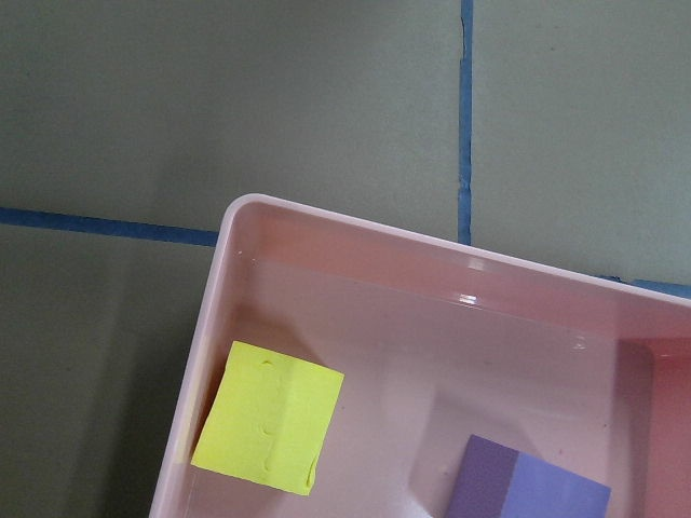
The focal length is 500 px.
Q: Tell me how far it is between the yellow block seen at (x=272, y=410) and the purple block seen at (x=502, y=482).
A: around 13.4 centimetres
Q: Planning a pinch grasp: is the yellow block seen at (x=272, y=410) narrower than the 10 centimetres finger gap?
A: yes
